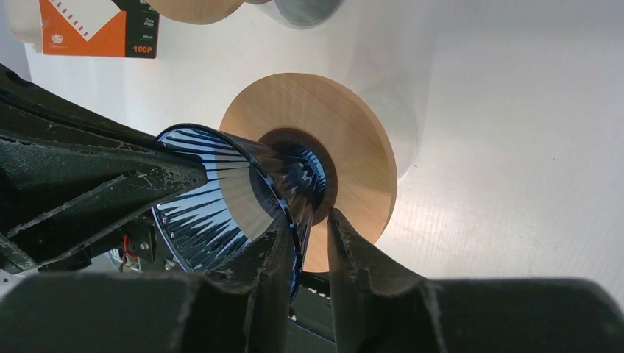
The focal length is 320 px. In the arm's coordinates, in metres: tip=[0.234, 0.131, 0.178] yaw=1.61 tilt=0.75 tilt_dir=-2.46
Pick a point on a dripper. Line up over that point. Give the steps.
Dripper: at (221, 198)
Spot straight below the gripper: (335, 194)
Error right in the picture ≈ -0.059 m
Error up in the picture ≈ -0.006 m
Picture right, in the arm's axes = (cos(yaw), sin(yaw)) = (cos(1.61), sin(1.61)) = (-0.039, 0.999)
Picture up, in the arm's axes = (-sin(yaw), cos(yaw)) = (-0.999, -0.039)
Move = error right · picture right + error up · picture up = -0.059 · (-0.039, 0.999) + (-0.006) · (-0.999, -0.039) = (0.008, -0.059) m
New position = tip + move = (0.234, 0.131) + (0.008, -0.059) = (0.242, 0.072) m
Length of the move = √(0.008² + (-0.059)²) = 0.060 m
Lined up before moving (within 0.02 m)? 0.060 ≥ 0.02, so no
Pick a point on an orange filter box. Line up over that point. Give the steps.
Orange filter box: at (96, 29)
Spot straight below the gripper: (335, 194)
Error right in the picture ≈ -0.324 m
Error up in the picture ≈ 0.109 m
Picture right, in the arm's axes = (cos(yaw), sin(yaw)) = (cos(1.61), sin(1.61)) = (-0.039, 0.999)
Picture up, in the arm's axes = (-sin(yaw), cos(yaw)) = (-0.999, -0.039)
Move = error right · picture right + error up · picture up = -0.324 · (-0.039, 0.999) + 0.109 · (-0.999, -0.039) = (-0.096, -0.328) m
New position = tip + move = (0.234, 0.131) + (-0.096, -0.328) = (0.138, -0.197) m
Length of the move = √((-0.096)² + (-0.328)²) = 0.342 m
Lined up before moving (within 0.02 m)? 0.342 ≥ 0.02, so no
